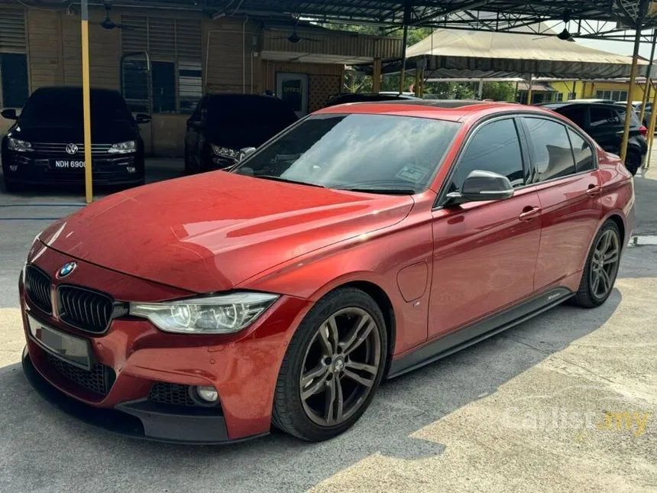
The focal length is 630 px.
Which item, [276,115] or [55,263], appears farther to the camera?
[276,115]

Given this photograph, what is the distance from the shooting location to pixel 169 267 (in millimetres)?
2641

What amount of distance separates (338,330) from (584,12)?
14.5 meters

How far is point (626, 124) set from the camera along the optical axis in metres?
12.2

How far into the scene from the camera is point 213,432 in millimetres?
2631

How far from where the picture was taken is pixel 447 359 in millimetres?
4105

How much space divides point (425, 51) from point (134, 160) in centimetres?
1017

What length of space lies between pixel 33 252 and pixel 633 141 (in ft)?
47.7

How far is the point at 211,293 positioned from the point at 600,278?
148 inches

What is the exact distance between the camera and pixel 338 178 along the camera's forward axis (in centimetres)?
368

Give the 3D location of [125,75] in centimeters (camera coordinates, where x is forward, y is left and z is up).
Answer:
(1523, 490, 413)

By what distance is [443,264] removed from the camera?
342 cm

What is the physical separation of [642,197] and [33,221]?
10395 millimetres

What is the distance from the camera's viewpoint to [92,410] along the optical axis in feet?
9.23

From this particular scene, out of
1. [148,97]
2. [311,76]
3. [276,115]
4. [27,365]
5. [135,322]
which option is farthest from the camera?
[311,76]

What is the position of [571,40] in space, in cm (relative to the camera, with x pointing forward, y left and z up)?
(1709, -657, 557)

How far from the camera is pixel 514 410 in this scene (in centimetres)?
345

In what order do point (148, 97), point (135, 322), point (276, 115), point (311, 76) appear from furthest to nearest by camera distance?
point (311, 76)
point (148, 97)
point (276, 115)
point (135, 322)

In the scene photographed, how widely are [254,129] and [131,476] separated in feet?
26.0

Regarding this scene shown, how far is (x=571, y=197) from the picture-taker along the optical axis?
4.53 m

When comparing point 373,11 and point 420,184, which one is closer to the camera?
point 420,184

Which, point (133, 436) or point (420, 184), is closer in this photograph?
point (133, 436)

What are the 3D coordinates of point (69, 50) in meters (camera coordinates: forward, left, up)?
(14.74, 6.04, 4.57)
